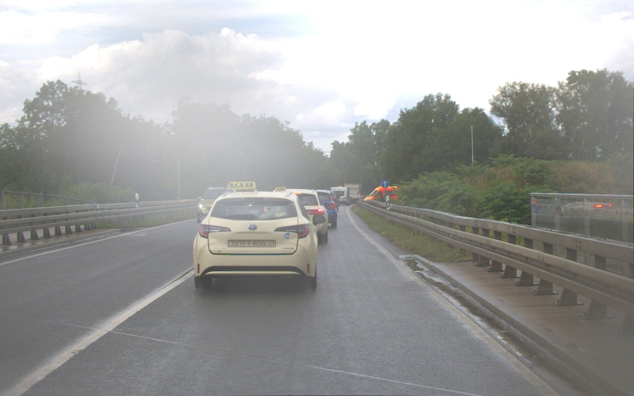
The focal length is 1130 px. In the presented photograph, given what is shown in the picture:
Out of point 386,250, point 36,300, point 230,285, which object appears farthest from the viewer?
point 386,250

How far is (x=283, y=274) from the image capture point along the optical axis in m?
15.2

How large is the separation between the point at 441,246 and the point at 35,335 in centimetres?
1625

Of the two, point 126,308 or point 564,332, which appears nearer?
point 564,332

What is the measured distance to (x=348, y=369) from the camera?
30.9 ft

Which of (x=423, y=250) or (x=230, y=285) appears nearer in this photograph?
(x=230, y=285)

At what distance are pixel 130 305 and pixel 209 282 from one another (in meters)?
1.56

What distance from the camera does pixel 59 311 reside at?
43.5 ft

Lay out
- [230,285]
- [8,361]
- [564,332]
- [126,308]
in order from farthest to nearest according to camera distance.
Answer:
[230,285], [126,308], [564,332], [8,361]

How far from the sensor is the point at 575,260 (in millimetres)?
13025

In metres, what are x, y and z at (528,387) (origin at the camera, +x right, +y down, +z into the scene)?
(1.60, 1.44, 8.46)

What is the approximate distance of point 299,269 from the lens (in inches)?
598

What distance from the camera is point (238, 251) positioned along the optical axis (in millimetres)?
15196

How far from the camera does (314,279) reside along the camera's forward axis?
1539cm

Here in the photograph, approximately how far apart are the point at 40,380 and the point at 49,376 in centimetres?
15

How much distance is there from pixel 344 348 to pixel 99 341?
7.71ft

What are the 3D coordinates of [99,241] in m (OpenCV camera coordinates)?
(-5.68, 1.23, 29.88)

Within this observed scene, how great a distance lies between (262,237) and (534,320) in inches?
173

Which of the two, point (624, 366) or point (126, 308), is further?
point (126, 308)

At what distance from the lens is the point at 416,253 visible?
84.4 ft

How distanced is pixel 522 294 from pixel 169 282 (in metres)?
5.52

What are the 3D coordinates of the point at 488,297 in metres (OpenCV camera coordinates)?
(2.27, 1.34, 14.73)

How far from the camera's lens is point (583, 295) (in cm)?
1306
